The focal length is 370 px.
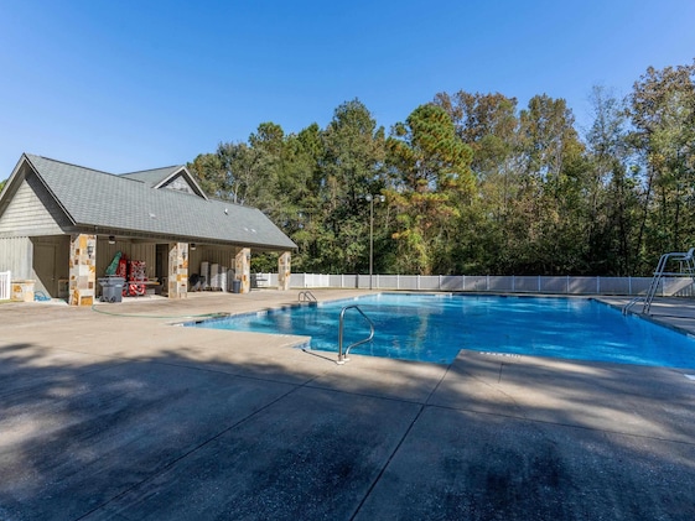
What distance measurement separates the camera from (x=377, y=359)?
5.60 meters

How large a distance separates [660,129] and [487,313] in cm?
1668

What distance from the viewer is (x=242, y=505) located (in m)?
2.09

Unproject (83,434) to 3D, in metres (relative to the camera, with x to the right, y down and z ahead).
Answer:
(-2.13, 1.41, 2.95)

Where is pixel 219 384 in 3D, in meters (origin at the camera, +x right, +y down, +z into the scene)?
(-1.48, 1.43, 4.28)

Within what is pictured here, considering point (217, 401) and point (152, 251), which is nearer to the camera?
point (217, 401)

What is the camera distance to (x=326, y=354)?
5.87 meters

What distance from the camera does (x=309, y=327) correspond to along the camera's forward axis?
1176 cm

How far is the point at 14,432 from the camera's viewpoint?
297 cm

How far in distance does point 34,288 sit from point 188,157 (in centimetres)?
3100

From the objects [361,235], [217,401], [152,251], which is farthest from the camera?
[361,235]

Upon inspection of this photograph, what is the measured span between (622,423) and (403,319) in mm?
10570

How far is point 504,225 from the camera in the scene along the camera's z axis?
26084 mm

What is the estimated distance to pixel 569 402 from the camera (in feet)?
12.8

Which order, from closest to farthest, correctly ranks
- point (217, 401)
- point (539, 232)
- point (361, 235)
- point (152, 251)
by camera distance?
point (217, 401), point (152, 251), point (539, 232), point (361, 235)

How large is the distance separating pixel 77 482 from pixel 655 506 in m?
3.42

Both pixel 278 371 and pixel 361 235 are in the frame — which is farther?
pixel 361 235

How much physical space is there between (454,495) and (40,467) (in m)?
2.71

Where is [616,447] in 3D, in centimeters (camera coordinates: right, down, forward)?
(204, 142, 291)

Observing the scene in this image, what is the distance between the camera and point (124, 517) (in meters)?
1.97

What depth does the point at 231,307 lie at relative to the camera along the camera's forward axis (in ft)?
42.7

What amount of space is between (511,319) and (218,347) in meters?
11.6

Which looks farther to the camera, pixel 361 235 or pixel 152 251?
pixel 361 235
